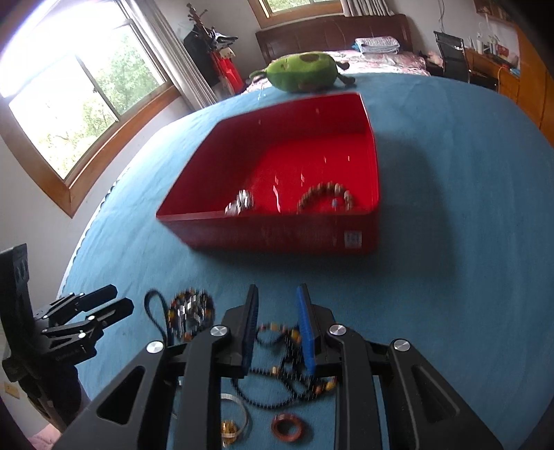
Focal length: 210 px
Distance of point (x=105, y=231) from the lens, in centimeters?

About 43.9 centimeters

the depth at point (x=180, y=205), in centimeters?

About 27.3 centimeters

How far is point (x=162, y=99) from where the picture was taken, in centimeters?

About 141.1 centimeters

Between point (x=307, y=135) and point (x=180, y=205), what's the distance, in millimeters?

About 230 millimeters

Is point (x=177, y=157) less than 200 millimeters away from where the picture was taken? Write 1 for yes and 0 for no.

0

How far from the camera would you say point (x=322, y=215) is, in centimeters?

About 15.4 centimeters

